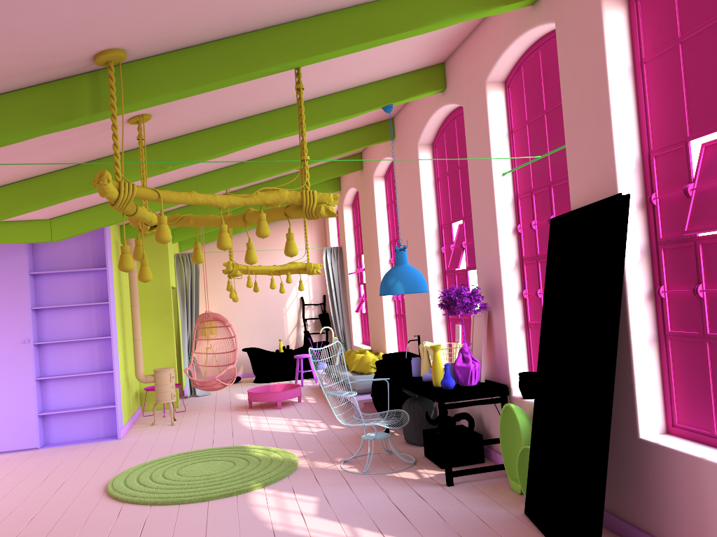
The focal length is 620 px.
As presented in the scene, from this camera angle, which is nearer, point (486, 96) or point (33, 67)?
point (33, 67)

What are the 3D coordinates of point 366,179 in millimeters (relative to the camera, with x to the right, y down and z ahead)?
(135, -1611, 10375)

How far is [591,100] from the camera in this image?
4.13m

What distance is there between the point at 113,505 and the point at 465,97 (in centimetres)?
507

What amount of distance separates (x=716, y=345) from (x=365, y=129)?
231 inches

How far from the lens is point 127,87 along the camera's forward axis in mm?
3979

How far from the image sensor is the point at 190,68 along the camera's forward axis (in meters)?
4.07

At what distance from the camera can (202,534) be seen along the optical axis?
4.72 m

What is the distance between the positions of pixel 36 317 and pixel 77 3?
642 cm

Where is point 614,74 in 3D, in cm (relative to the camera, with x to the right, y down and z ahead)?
(163, -128, 396)

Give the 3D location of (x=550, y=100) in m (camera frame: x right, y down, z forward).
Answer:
(1.56, -1.42, 5.03)

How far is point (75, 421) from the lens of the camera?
8522 millimetres

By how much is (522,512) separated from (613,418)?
110 centimetres

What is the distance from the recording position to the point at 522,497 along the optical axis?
4.99 metres

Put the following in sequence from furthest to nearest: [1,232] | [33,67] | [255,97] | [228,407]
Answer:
[228,407]
[1,232]
[255,97]
[33,67]

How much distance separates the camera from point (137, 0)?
329 centimetres

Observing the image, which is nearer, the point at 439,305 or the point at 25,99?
the point at 25,99

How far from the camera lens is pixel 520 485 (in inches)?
193

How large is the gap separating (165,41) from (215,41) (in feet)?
1.16

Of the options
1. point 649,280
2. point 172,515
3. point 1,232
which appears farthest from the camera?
point 1,232

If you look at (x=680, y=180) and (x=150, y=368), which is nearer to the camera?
(x=680, y=180)

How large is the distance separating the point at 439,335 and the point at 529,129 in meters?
3.07

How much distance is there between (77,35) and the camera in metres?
3.43
